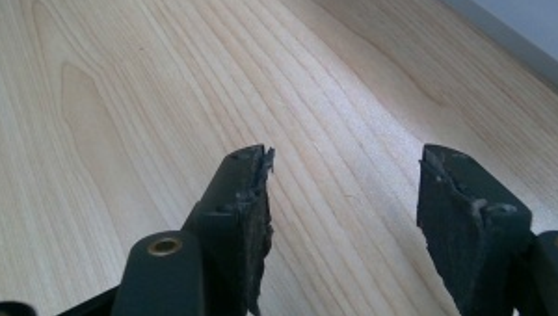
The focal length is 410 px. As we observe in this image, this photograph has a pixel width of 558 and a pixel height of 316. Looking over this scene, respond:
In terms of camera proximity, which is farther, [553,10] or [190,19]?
[190,19]

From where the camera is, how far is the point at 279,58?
0.18 meters

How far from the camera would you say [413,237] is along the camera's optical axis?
0.14 meters

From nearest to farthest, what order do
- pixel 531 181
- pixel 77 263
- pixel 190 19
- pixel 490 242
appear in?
1. pixel 490 242
2. pixel 531 181
3. pixel 77 263
4. pixel 190 19

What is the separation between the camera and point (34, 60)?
236mm

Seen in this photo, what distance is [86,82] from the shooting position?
0.22 meters

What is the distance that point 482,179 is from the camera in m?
0.08

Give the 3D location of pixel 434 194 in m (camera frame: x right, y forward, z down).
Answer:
(0.036, 0.091, 0.008)

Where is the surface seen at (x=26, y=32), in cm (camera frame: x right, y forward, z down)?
(-14.6, 24.7, -7.3)

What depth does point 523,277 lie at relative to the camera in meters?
0.07

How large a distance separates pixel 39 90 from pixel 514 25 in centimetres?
23.0

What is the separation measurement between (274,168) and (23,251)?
0.13 metres

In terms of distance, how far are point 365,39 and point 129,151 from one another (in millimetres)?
118

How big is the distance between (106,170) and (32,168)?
0.05 meters

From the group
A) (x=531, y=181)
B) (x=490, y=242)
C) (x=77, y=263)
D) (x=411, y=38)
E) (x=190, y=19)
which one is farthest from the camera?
(x=190, y=19)

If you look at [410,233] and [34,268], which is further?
[34,268]

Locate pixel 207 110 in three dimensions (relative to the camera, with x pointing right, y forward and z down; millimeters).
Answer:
(-32, 184, -21)

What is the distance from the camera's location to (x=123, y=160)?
0.19 m

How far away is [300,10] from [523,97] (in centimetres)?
10.2

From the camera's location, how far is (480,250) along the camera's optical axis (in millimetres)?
70

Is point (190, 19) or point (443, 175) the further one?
point (190, 19)

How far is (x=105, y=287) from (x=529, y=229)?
0.16m

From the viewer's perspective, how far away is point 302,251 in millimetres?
150
